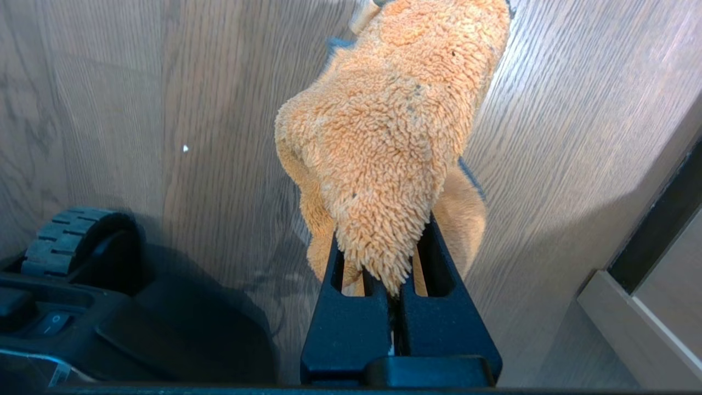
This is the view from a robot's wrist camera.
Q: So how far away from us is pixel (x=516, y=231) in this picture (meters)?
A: approx. 0.461 m
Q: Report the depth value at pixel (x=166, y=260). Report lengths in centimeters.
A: approx. 53.1 cm
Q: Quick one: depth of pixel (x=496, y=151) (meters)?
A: approx. 0.425 m
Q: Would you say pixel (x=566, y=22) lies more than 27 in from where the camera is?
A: no
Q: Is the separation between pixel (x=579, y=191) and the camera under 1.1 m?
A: yes
